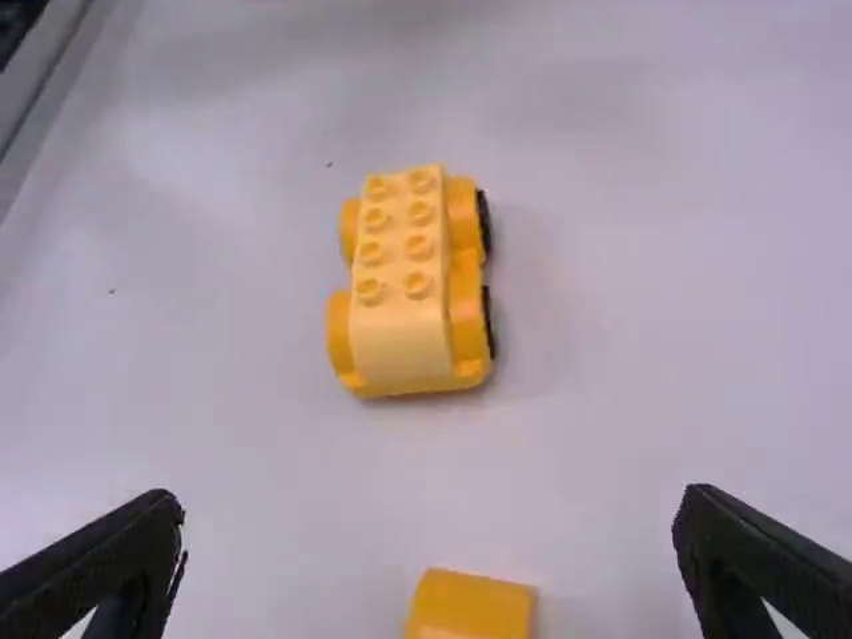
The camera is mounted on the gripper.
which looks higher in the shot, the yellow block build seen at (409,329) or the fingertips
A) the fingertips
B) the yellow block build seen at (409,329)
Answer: B
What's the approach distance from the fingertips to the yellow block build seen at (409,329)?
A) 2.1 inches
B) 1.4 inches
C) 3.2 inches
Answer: C
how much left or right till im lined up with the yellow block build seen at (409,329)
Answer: Left 0.3 inches.
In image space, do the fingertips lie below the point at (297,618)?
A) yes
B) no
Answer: B
